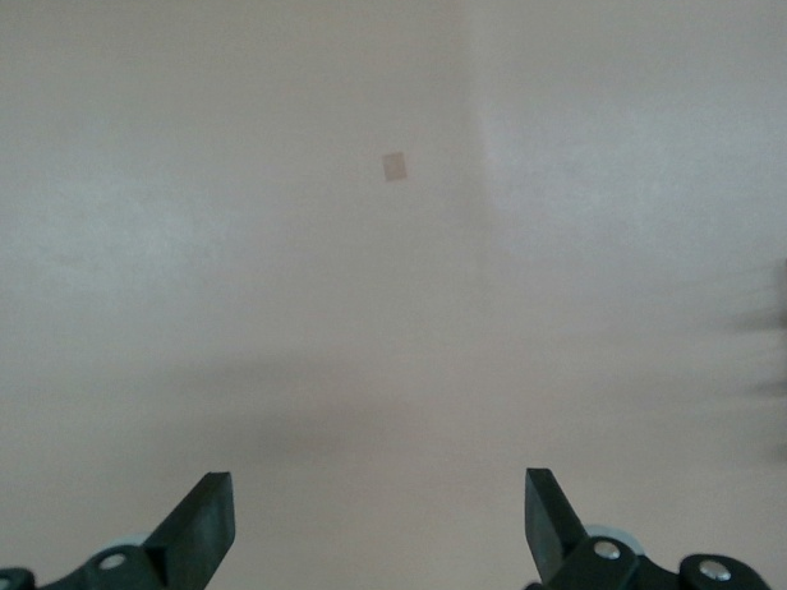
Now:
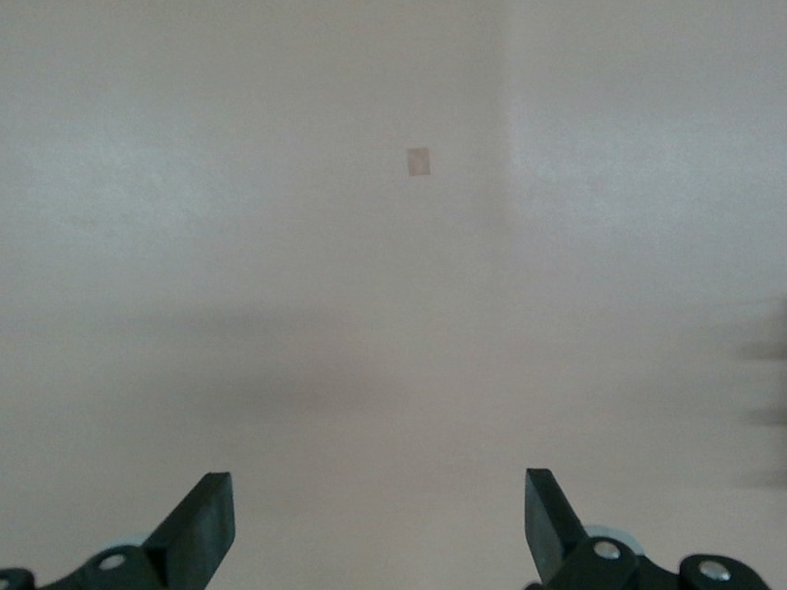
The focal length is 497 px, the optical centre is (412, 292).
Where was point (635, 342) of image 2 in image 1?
[630, 325]
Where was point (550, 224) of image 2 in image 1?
[530, 214]
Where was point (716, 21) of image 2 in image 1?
[671, 1]
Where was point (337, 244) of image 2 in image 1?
[322, 256]
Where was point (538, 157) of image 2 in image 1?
[512, 150]
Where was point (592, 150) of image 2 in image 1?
[564, 137]
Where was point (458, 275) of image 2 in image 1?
[444, 274]
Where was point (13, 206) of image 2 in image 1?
[0, 250]
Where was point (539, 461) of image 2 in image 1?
[547, 457]
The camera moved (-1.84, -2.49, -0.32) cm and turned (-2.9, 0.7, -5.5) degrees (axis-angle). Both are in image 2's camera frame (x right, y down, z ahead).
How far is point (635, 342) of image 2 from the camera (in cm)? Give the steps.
Match in image 1: (630, 325)
Lens distortion: small
Without the rotation = (630, 325) rotated by (2.9, -0.7, 5.5) degrees = (619, 320)
Parallax in y = 320 − 342 = -22 px
Pixels from centre = 320 − 292 = 28 px
Depth = (focal length × move down − pixels from centre × move ahead) ÷ parallax = (497 × (-2.49) − 28 × (-0.32)) ÷ (-22) = (-1237.53 − (-8.96)) ÷ (-22) = -1228.57 ÷ (-22) = 55.8 cm
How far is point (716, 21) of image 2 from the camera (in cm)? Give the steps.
Match in image 1: (671, 1)
Lens distortion: small
Without the rotation = (671, 1) rotated by (2.9, -0.7, 5.5) degrees = (700, -5)
Parallax in y = -5 − 21 = -26 px
Pixels from centre = -5 − 292 = -297 px
Depth = (focal length × move down − pixels from centre × move ahead) ÷ parallax = (497 × (-2.49) − (-297) × (-0.32)) ÷ (-26) = (-1237.53 − 95.04) ÷ (-26) = -1332.57 ÷ (-26) = 51.3 cm
